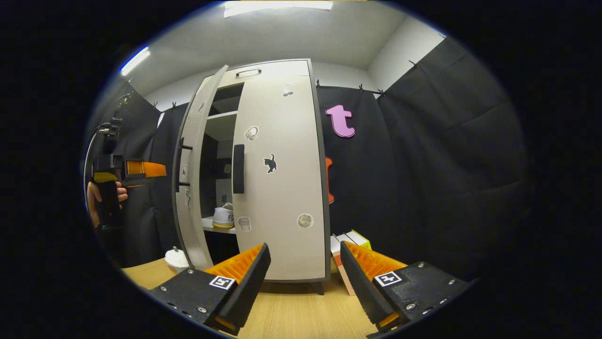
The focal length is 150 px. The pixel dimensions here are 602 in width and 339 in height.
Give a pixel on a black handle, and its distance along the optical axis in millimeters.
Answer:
(238,169), 370 millimeters

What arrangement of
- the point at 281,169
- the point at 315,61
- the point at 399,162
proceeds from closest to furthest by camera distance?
1. the point at 281,169
2. the point at 399,162
3. the point at 315,61

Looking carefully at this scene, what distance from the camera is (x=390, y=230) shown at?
29.95 inches

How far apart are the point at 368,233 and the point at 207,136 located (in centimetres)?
107.3

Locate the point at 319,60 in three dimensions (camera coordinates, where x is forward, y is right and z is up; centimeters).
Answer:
(152.6, 25.1, 180.6)

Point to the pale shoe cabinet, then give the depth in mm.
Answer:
(277, 141), 416 mm

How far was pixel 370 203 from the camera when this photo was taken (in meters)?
0.81

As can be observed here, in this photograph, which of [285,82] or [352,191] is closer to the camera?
[285,82]

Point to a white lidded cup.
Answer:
(177, 259)

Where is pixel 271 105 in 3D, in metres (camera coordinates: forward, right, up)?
(0.434, -0.099, 0.247)

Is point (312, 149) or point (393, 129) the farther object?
point (393, 129)

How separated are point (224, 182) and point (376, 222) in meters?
0.91

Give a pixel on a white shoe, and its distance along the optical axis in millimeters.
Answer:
(224,217), 434 millimeters

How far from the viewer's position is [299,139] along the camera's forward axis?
418mm

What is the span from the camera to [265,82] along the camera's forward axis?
0.46 meters

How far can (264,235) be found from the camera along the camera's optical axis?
381 mm

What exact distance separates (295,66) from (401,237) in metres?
1.18

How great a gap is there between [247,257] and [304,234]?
0.30 m

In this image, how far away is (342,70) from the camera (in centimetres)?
149.2

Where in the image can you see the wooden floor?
[291,310]

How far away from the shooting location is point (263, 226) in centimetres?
38.4

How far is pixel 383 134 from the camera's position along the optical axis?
0.89 m
